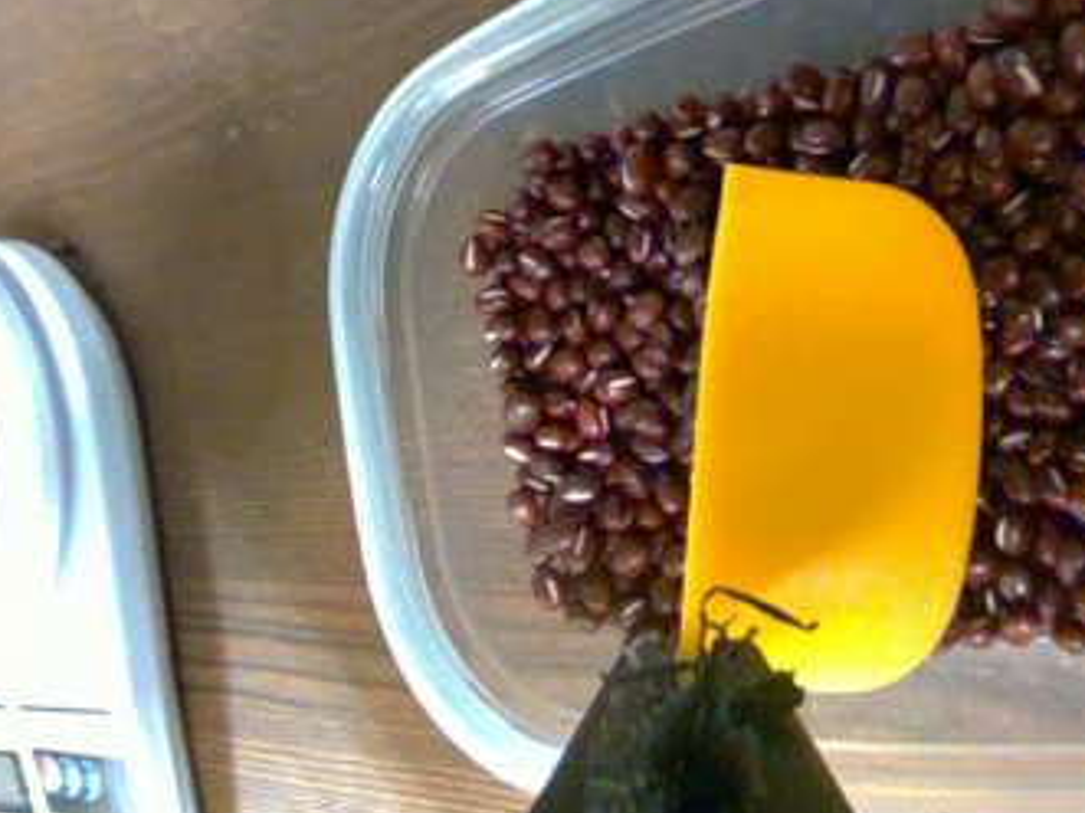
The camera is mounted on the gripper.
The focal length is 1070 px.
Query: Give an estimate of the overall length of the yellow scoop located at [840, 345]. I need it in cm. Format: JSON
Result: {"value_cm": 6.1}
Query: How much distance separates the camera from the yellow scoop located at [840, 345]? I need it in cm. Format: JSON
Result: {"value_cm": 12.0}
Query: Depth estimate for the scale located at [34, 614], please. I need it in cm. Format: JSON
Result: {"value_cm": 33.7}
